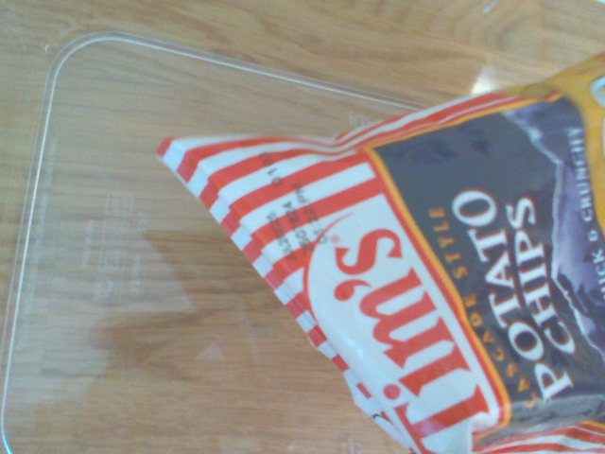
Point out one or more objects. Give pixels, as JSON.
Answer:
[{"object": "bag", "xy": [378, 284]}]

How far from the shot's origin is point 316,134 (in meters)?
0.23

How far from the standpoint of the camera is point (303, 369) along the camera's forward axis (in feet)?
0.68

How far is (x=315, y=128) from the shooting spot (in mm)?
227

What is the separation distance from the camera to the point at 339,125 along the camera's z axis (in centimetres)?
23.0

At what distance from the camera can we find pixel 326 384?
0.690 ft
